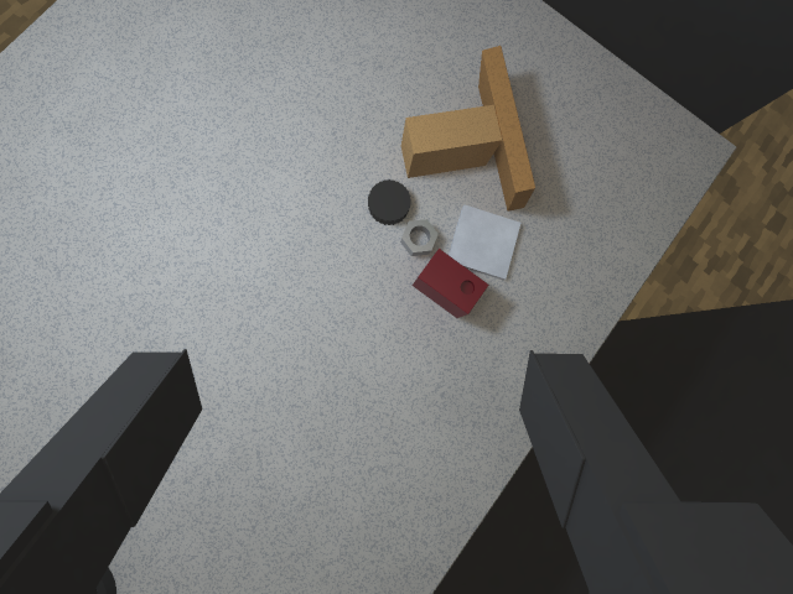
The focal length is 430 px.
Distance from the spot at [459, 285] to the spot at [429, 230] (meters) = 0.085 m
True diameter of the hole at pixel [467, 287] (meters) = 0.016 m
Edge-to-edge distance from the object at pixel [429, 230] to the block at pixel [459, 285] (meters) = 0.007 m
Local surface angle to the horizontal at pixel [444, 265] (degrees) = 0 deg
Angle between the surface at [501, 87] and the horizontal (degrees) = 12 deg
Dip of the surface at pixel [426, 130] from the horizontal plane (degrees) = 0 deg
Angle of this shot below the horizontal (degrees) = 82 deg
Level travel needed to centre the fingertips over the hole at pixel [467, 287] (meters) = 0.137 m
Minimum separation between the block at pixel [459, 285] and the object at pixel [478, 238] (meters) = 0.009 m
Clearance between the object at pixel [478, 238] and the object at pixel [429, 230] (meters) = 0.021 m
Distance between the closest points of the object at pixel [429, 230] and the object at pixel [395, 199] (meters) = 0.009 m
